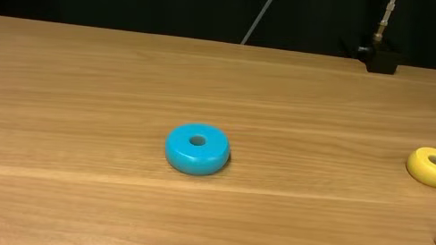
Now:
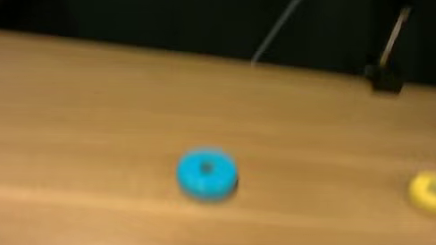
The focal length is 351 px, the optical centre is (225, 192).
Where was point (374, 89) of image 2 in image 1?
[369, 70]
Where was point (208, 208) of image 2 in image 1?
[200, 184]
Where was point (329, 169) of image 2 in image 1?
[325, 144]
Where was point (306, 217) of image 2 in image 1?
[303, 192]
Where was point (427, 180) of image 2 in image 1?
[427, 153]
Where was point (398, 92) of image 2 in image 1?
[392, 72]
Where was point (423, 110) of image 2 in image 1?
[420, 87]
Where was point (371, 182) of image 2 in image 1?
[369, 157]
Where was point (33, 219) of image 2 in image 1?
[14, 198]
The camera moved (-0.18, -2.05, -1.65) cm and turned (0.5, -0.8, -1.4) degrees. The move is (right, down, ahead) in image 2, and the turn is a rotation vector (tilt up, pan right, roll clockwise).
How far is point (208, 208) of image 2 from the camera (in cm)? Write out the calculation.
In image 1: (200, 184)
Lens distortion: small
With the camera's turn undone = (200, 184) rotated by (-0.5, 0.8, 1.4) degrees = (205, 187)
Disparity in y = 187 - 208 = -21 px
Pixels from centre = 187 - 192 = -5 px
Depth = (focal length * move down - pixels from centre * move ahead) / disparity = (351 * (-2.05) - (-5) * (-1.65)) / (-21) = (-719.55 - 8.25) / (-21) = -727.8 / (-21) = 34.7 cm
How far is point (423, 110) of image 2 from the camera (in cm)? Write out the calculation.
In image 1: (420, 87)
Lens distortion: small
With the camera's turn undone = (420, 87) rotated by (-0.5, 0.8, 1.4) degrees = (428, 94)
Disparity in y = 94 - 110 = -16 px
Pixels from centre = 94 - 192 = -98 px
Depth = (focal length * move down - pixels from centre * move ahead) / disparity = (351 * (-2.05) - (-98) * (-1.65)) / (-16) = (-719.55 - 161.7) / (-16) = -881.25 / (-16) = 55.1 cm
